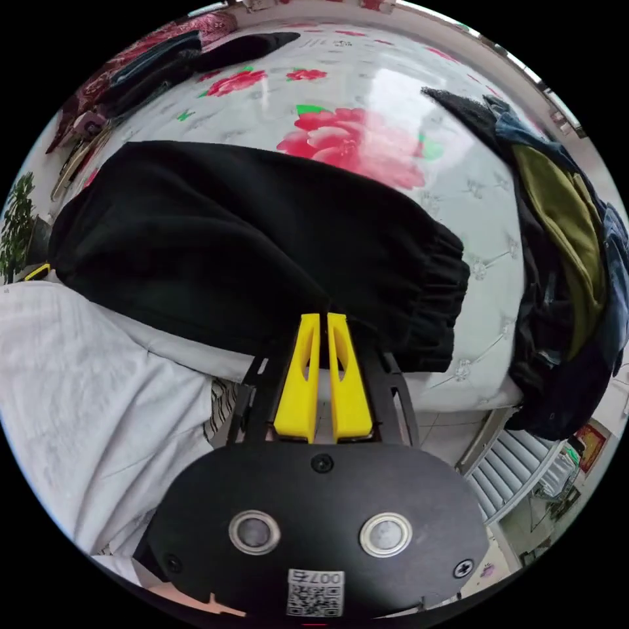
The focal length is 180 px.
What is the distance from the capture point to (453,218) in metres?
0.188

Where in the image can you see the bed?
(485,196)

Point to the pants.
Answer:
(249,243)

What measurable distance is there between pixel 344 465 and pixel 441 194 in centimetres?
31.2

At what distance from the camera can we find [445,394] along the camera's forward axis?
0.702 ft

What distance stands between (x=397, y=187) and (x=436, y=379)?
25.7cm

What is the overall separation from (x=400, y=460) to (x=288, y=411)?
4.2 cm

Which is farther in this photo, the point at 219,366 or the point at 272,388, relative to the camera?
the point at 219,366

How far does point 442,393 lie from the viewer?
0.702 feet

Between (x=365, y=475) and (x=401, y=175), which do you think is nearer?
(x=365, y=475)

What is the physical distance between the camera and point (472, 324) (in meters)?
0.202

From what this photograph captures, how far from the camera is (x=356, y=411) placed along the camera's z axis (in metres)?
0.064

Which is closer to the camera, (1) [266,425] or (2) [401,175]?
(1) [266,425]

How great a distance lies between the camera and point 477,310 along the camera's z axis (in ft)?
0.658

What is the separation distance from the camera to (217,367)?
0.750 ft

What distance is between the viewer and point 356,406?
6.6 cm

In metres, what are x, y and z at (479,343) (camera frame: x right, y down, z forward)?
(0.241, 0.031, 0.205)

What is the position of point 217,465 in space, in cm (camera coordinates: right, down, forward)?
(-3.0, 4.4, 4.2)

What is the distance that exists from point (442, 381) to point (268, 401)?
246mm
